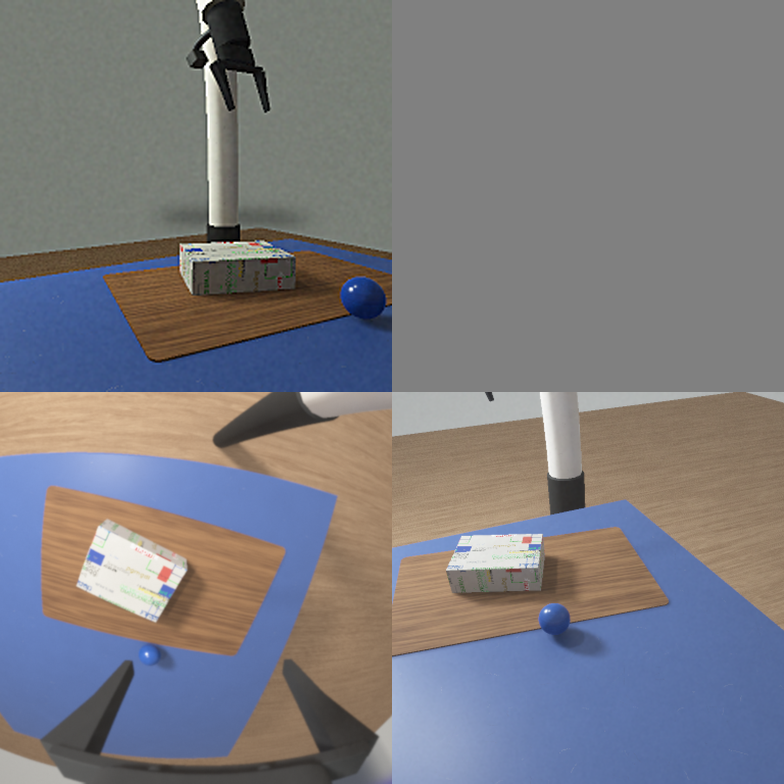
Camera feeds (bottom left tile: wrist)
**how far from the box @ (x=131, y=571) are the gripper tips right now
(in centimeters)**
Distance is 23.3 cm.

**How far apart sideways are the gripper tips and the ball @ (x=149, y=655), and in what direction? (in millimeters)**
Probably 107 mm left.

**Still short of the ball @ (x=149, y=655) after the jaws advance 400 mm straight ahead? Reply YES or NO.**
NO.

